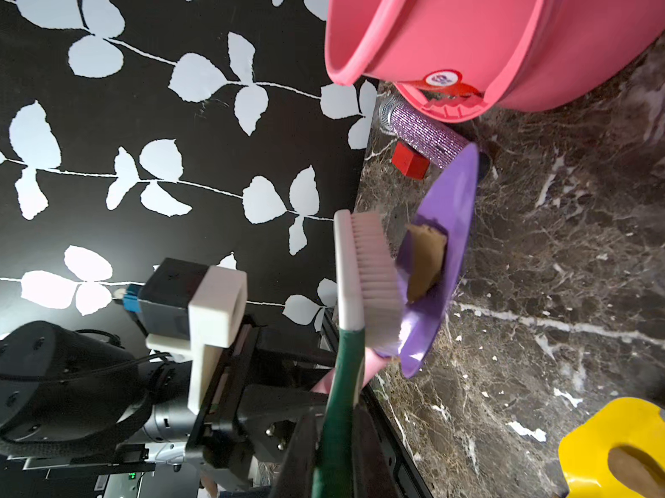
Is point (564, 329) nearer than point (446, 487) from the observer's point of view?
Yes

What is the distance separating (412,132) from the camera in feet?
1.211

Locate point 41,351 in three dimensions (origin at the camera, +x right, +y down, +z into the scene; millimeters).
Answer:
(-170, 56, 164)

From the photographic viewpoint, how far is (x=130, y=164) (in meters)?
0.564

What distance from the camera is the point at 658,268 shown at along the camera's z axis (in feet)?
0.542

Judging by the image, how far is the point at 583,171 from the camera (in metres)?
0.210

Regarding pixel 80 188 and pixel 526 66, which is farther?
pixel 80 188

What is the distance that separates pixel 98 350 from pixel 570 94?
0.367 metres

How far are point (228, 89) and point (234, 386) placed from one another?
574 mm

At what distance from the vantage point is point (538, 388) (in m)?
0.218

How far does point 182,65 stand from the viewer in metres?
0.556

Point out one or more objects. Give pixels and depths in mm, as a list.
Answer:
- brush bristles (374, 268): 129 mm
- trowel blade (453, 216): 126 mm

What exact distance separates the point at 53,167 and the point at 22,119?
81 mm

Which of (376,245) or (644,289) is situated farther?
(644,289)

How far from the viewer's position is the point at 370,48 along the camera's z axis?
0.161m

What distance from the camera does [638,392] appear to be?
0.544ft

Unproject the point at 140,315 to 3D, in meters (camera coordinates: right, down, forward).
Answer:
(-0.101, 0.033, 0.149)

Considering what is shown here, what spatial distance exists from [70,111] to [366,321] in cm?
68.6
